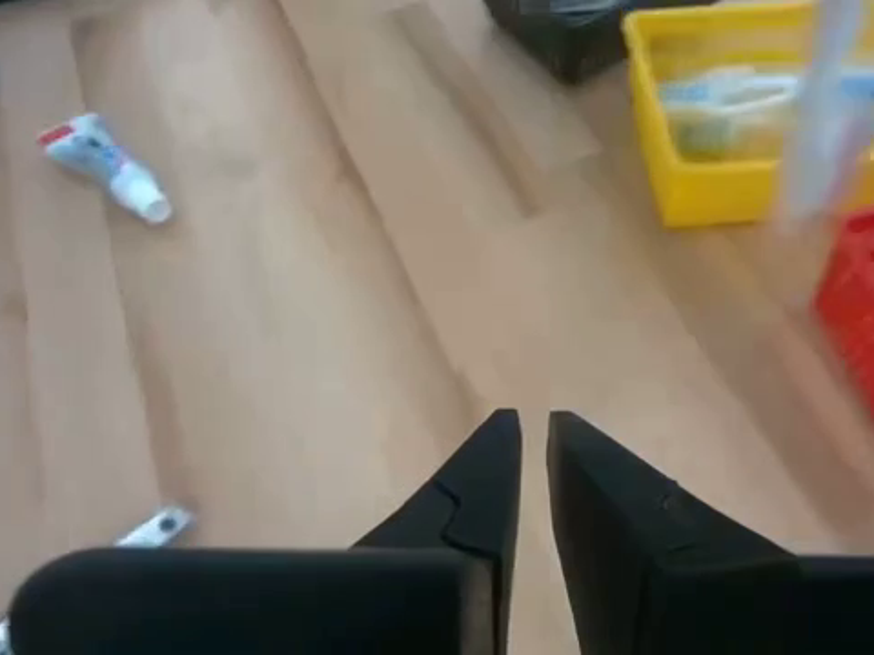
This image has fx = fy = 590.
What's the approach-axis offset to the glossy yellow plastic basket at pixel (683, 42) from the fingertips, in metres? 0.261 metres
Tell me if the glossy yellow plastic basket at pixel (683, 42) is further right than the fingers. yes
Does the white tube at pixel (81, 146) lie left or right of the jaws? left
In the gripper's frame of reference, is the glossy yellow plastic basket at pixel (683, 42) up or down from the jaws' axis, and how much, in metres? up by 0.091 metres
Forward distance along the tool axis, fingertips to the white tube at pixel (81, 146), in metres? 0.243 metres
